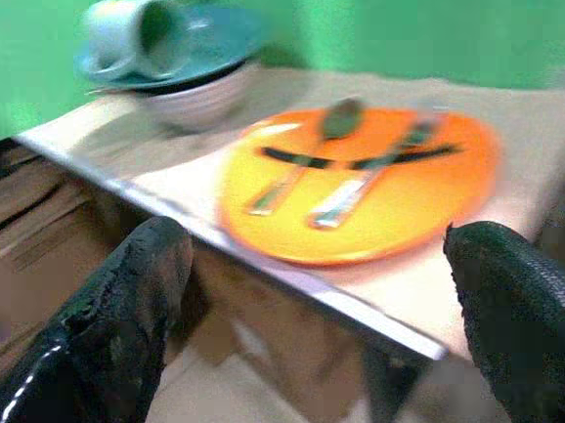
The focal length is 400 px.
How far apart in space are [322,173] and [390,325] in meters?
0.151

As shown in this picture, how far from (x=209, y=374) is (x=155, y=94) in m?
0.722

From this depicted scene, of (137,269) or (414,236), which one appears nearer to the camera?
(137,269)

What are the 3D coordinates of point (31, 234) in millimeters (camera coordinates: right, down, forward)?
(-420, 39, 674)

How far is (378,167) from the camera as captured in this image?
32.3cm

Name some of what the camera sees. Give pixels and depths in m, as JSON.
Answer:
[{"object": "orange plate", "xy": [370, 187], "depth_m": 0.307}, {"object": "spoon", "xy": [307, 157], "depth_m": 0.357}]

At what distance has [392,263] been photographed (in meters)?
0.251

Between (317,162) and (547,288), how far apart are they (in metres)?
0.289

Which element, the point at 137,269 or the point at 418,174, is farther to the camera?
the point at 418,174

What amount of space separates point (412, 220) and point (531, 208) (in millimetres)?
82

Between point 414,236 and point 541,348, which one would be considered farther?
point 414,236

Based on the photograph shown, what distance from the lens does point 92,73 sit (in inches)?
15.37

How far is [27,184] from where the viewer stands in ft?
2.456

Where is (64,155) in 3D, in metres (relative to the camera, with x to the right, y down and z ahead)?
(-0.276, -0.070, 0.507)

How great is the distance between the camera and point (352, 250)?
26.0cm

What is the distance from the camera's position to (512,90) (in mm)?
371

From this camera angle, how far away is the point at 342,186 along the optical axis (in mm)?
315

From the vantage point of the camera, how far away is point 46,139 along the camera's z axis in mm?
570
